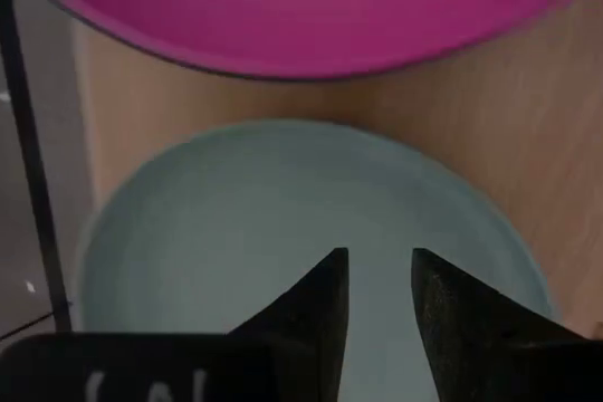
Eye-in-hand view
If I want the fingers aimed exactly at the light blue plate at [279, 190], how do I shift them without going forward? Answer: Left: 0.044 metres and up: 0.005 metres.
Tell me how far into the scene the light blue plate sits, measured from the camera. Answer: 0.164 metres.
